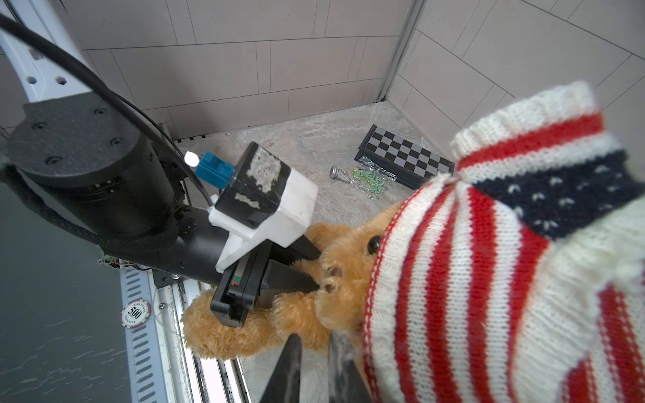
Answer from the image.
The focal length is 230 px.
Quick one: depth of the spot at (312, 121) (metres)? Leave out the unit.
0.686
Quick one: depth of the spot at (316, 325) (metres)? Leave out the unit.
0.166
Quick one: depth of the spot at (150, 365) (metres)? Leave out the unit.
0.328
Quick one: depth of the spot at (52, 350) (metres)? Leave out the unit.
0.319
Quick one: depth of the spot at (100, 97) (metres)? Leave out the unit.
0.119
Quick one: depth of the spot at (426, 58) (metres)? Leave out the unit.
0.686
